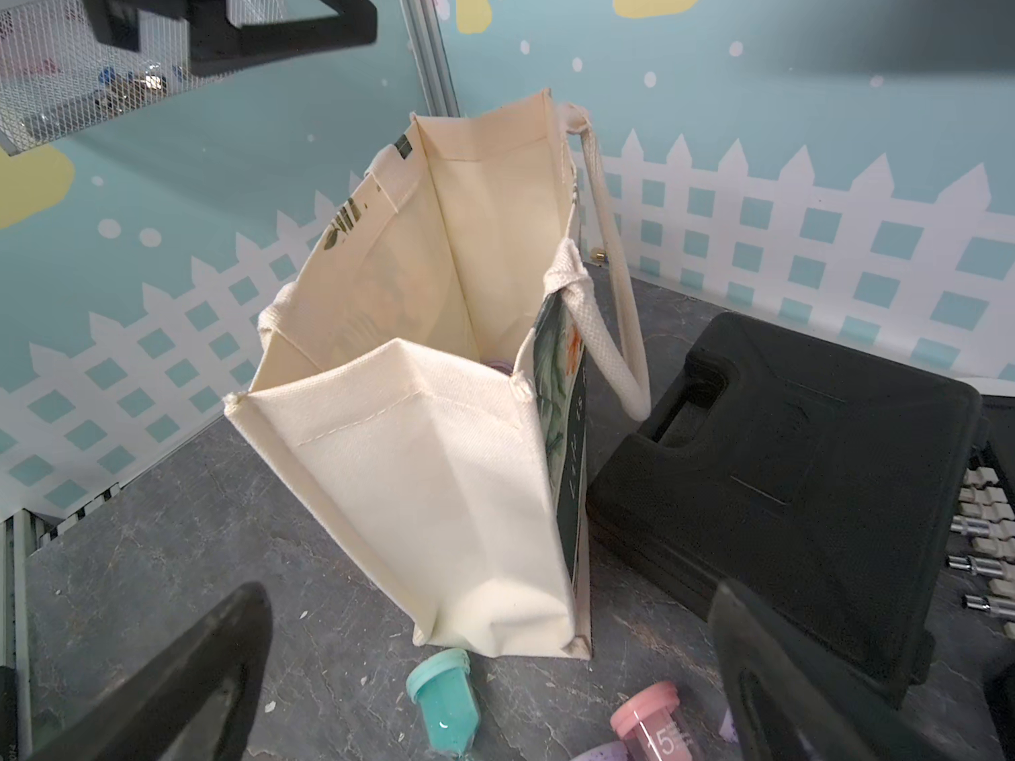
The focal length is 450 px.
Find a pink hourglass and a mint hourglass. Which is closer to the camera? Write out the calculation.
Pink hourglass: pixel (661, 735), depth ≈ 25.0 cm
Mint hourglass: pixel (445, 688), depth ≈ 29.1 cm
Comparison: 25.0 < 29.1
Closer: pink hourglass
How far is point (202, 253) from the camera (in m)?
0.577
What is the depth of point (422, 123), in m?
0.358
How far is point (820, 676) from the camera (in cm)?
6.7
